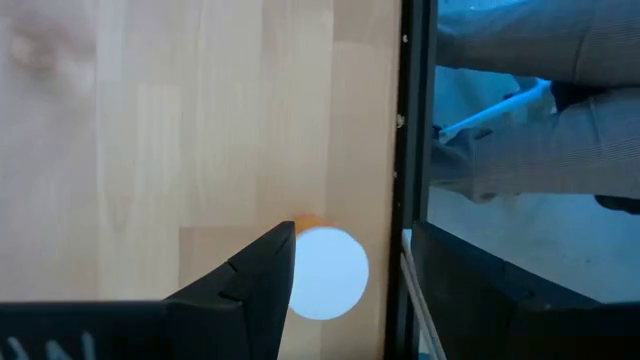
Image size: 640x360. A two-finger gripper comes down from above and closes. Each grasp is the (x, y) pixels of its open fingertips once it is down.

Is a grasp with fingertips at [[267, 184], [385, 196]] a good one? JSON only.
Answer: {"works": false, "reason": "slips"}

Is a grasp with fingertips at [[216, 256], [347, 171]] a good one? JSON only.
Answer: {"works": false, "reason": "slips"}

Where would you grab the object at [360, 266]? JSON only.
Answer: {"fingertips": [[245, 276], [385, 250]]}

